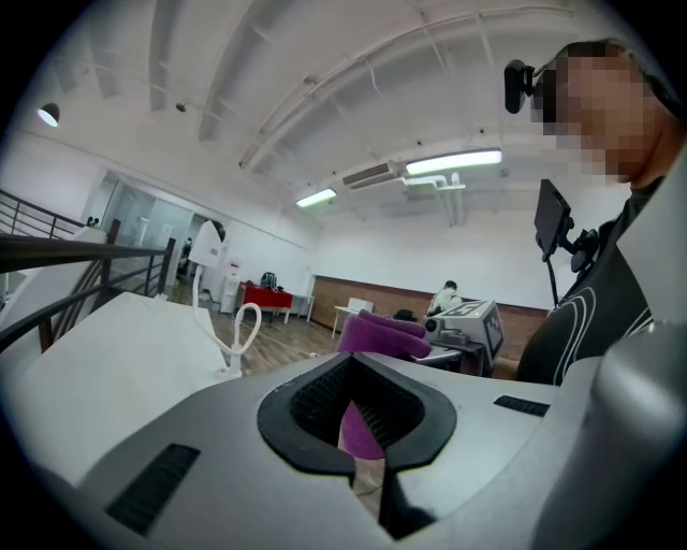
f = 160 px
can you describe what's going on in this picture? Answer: it's a fisheye view of a big indoor room with white walls, a pale ceiling and a wood-look floor. a person with head-mounted gear and a dark top is close by on the right, and there's another person further back. there are also some tables, a dark railing on the left and something purple near the middle.
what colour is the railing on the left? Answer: dark brown or black
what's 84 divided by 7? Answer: 12
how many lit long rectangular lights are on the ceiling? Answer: two
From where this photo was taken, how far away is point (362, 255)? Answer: 4.14 m.
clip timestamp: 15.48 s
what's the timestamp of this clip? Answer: 15.48 s
